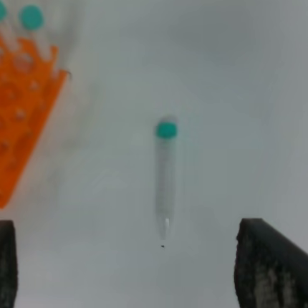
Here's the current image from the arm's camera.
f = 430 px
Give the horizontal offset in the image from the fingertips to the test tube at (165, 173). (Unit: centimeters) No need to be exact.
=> Right: 5cm.
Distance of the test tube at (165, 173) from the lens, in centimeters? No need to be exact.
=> 44cm.
